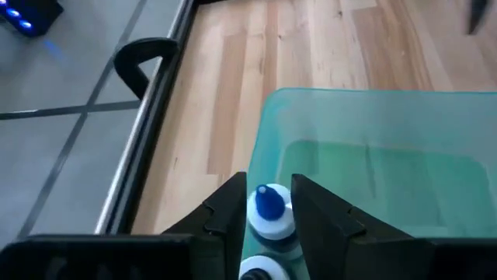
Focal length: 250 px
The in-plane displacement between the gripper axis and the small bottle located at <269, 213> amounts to 0.0 centimetres to the left and 2.1 centimetres down.
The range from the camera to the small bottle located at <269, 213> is 12.6 centimetres.
